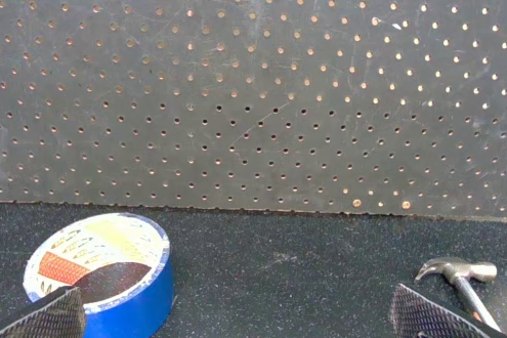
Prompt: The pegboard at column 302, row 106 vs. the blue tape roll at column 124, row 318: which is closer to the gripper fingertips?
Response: the blue tape roll

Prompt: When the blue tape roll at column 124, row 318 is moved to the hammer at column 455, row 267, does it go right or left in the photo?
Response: right

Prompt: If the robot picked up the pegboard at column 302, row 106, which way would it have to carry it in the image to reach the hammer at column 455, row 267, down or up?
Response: down

